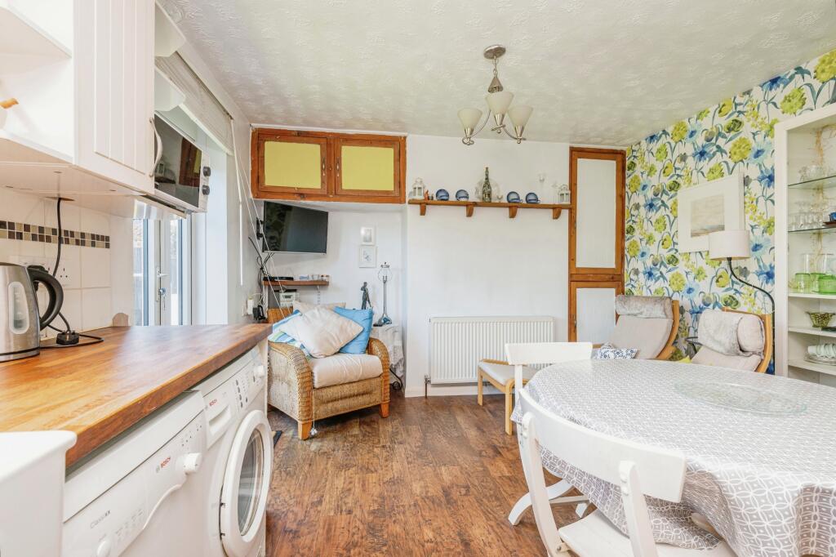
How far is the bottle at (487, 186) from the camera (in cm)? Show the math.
Opposite edges: (486, 167), (486, 202)
Actual size ≈ 32.7 cm
Size in the image = 202 − 167 = 35 px
Focal length ≈ 370 px
Distance = focal length × actual size / size in the image = 370 × 32.7 / 35 = 345.7 cm
